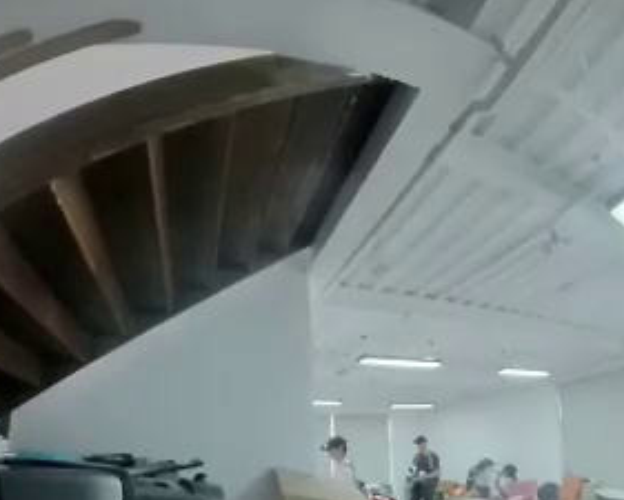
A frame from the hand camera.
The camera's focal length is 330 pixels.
<question>Is the spot at <405, 325> nearer to the camera than the spot at <365, 152>, or the other way round?</question>
<answer>The spot at <365, 152>, it seems.</answer>
<question>which one closer to camera, the spot at <347, 198> or the spot at <158, 303>?</question>
<answer>It's the spot at <158, 303>.</answer>
<question>How much depth separates the spot at <320, 238> from the spot at <440, 325>?</question>
<answer>5.1 feet behind.</answer>
<question>From the camera, how far is the spot at <316, 274>?</question>
<answer>Maybe 7.8 feet.</answer>
